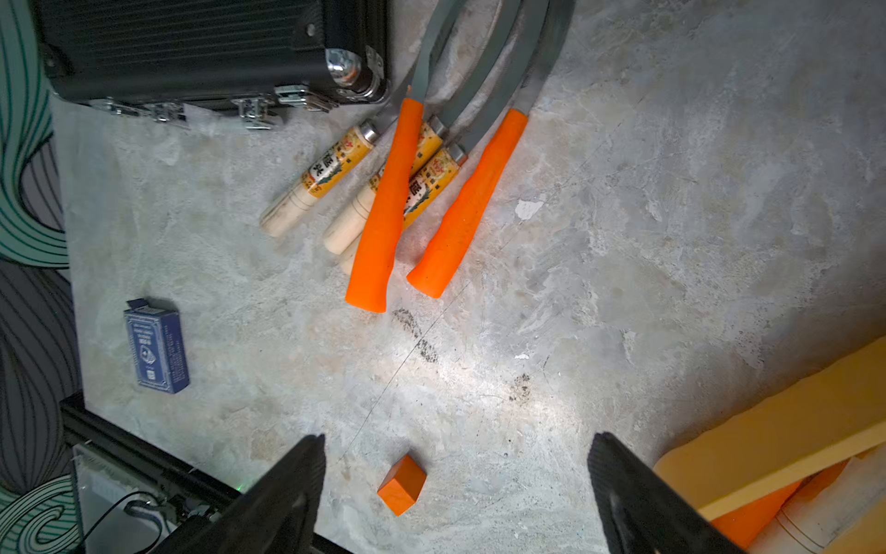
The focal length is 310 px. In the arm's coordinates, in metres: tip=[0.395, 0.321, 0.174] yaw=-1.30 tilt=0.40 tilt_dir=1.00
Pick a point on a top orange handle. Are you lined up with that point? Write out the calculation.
Top orange handle: at (384, 216)
Where the gripper would land: (508, 305)
Offset right in the image ≈ -0.085 m
Offset up in the image ≈ 0.065 m
Image right, in the arm's axes = (cos(yaw), sin(yaw)) = (cos(-1.30), sin(-1.30)) = (0.267, -0.964)
Image up, in the arm's axes = (-sin(yaw), cos(yaw)) = (0.964, 0.267)
Move = offset right × image right + offset up × image up = -0.085 × (0.267, -0.964) + 0.065 × (0.964, 0.267) = (0.040, 0.099) m
Target = tip + move = (0.395, 0.321) + (0.040, 0.099) = (0.435, 0.420) m
Length of the move = √(0.040² + 0.099²) = 0.107 m
Lined up (within 0.02 m)? 0.107 ≥ 0.02, so no
